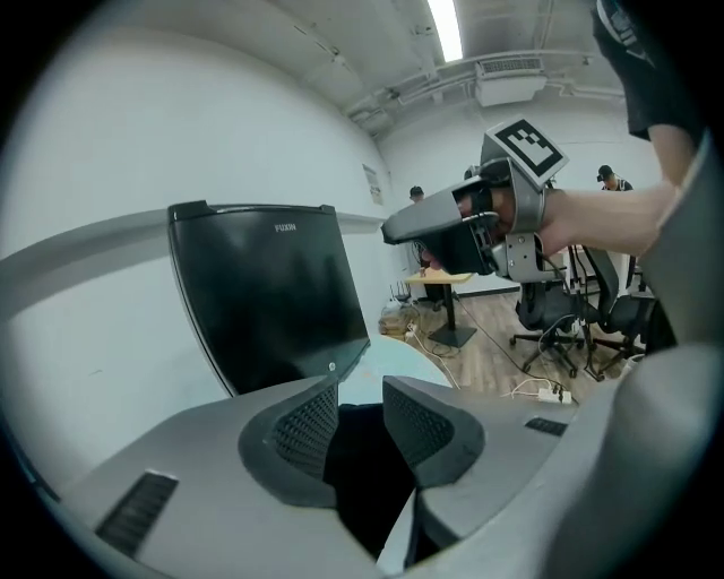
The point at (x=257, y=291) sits 27 cm from the camera.
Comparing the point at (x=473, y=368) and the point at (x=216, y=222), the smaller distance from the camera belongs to the point at (x=216, y=222).
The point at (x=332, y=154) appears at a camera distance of 130 cm.
